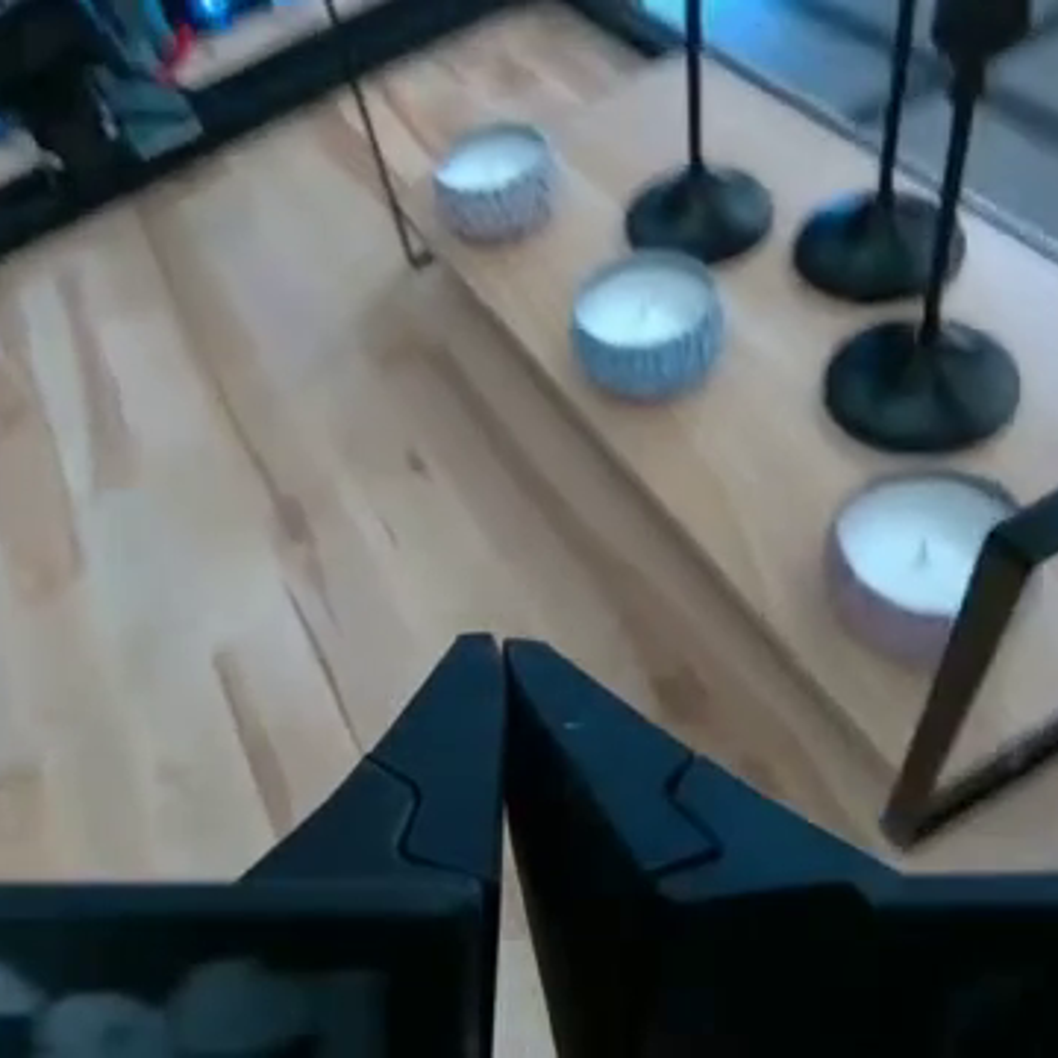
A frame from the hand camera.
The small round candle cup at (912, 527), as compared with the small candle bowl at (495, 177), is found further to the right in the image.
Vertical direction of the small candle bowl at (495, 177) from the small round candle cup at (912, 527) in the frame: up
